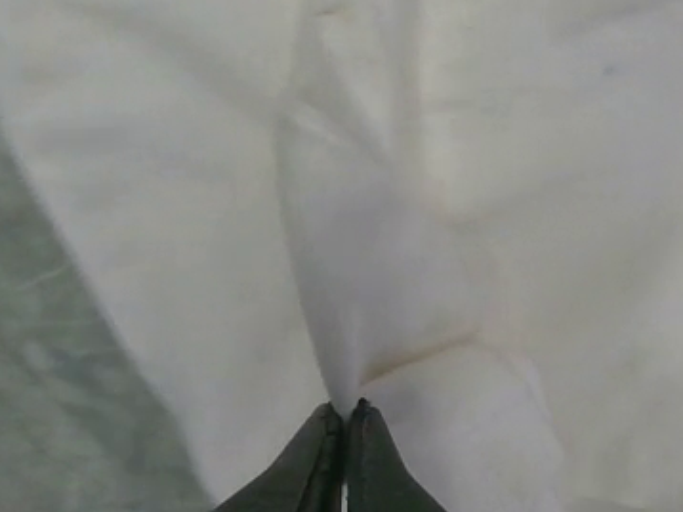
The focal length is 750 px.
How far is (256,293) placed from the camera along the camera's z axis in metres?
0.195

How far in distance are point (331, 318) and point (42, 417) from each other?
9.0 cm

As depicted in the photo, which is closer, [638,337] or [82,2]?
[82,2]

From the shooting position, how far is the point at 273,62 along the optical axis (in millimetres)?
170

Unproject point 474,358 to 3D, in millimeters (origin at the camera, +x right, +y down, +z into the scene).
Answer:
(35, 27, 198)

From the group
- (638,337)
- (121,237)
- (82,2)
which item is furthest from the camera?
(638,337)

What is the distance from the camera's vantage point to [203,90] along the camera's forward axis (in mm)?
171

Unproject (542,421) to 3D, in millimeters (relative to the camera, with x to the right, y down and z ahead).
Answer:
(58, 47, 210)

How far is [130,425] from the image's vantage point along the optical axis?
21.6 centimetres

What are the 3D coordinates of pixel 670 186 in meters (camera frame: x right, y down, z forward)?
(0.085, -0.018, 0.192)

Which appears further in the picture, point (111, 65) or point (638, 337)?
point (638, 337)

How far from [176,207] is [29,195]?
34mm

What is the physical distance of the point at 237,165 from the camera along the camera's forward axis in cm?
18.1

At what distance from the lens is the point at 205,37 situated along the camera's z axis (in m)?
0.165

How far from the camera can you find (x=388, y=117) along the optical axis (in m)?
0.177

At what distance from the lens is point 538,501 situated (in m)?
0.207

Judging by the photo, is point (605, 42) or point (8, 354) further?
point (8, 354)

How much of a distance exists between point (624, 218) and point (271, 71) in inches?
3.86

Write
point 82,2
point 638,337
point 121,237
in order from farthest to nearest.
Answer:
point 638,337 → point 121,237 → point 82,2

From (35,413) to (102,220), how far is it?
0.215 feet

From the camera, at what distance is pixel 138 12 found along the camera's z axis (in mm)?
162

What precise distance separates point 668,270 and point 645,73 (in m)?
0.052

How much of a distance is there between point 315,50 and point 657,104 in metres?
0.085
